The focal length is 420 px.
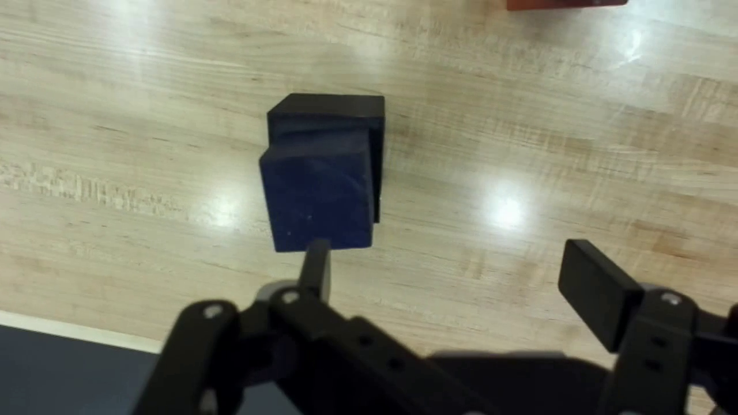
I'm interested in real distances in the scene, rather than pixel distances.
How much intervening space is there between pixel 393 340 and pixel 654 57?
288mm

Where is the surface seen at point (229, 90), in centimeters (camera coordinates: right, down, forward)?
(-9.9, -8.3, 29.9)

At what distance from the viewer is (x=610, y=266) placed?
0.14 metres

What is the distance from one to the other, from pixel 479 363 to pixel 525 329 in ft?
1.01

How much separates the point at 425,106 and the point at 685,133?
182 millimetres

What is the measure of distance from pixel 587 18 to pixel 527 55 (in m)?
0.04

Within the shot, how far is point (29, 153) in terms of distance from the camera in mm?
327

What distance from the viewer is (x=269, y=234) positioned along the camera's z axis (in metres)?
0.35

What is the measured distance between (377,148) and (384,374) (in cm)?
17.4

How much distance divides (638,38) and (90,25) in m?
0.36

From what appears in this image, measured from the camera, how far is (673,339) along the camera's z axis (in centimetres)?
9.1

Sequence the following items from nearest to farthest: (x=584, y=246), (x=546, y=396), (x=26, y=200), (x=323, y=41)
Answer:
1. (x=546, y=396)
2. (x=584, y=246)
3. (x=323, y=41)
4. (x=26, y=200)

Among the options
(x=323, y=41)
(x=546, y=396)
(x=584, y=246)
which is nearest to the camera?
(x=546, y=396)

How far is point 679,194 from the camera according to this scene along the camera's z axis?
0.31 metres

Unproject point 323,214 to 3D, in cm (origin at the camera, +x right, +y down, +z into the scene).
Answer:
(-2.2, 0.3, 20.2)

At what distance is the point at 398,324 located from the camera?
377mm

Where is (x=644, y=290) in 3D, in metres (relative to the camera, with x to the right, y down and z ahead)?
(0.082, 0.025, 0.126)

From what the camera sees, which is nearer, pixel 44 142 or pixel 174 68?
pixel 174 68

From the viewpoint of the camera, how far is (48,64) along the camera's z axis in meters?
0.30

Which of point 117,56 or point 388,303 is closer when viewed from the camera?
point 117,56

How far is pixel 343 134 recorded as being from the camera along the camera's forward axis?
0.726 feet

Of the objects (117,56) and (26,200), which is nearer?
(117,56)

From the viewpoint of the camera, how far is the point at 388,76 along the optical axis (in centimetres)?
28.9
